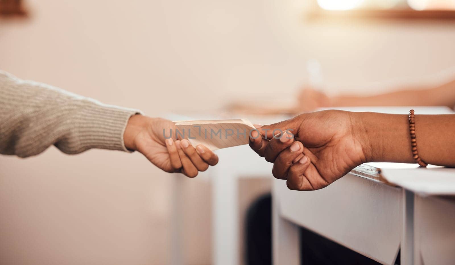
Tip to tip, the brown wooden bead bracelet at (x=414, y=140) measures about 6.5 centimetres.
The straight-line distance between the brown wooden bead bracelet at (x=414, y=140) and the white paper slip at (x=215, y=132) is 23.1 centimetres.
